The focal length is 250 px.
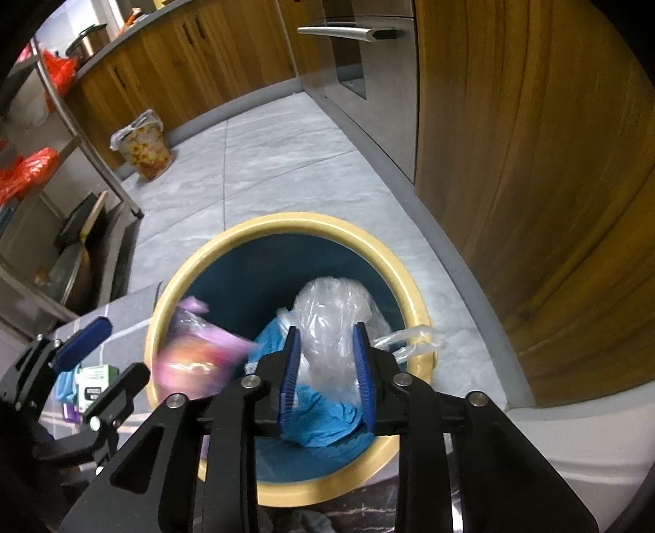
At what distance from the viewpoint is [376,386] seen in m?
0.077

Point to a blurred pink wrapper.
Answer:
(197, 357)

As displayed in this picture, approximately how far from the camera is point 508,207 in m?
0.221

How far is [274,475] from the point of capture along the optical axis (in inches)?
5.90

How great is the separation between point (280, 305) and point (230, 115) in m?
1.248

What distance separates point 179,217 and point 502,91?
874mm

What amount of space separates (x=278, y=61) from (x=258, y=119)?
356mm

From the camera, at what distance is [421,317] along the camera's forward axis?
0.169 metres

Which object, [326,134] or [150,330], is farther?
[326,134]

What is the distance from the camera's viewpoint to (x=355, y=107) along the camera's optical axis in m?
0.553

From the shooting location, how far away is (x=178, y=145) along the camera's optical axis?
3.578 ft

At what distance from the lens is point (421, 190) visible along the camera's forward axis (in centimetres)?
41.9

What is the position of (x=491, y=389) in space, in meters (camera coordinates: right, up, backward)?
(0.285, -0.206, -0.336)

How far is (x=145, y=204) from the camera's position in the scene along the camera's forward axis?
33.13 inches

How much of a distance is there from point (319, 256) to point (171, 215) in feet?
2.445

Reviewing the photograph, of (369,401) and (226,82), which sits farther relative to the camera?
(226,82)

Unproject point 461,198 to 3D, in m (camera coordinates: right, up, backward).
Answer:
(0.186, 0.101, -0.308)

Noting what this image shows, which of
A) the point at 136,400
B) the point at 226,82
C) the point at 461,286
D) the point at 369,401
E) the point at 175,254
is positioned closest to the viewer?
the point at 369,401

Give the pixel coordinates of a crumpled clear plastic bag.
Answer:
(332, 324)
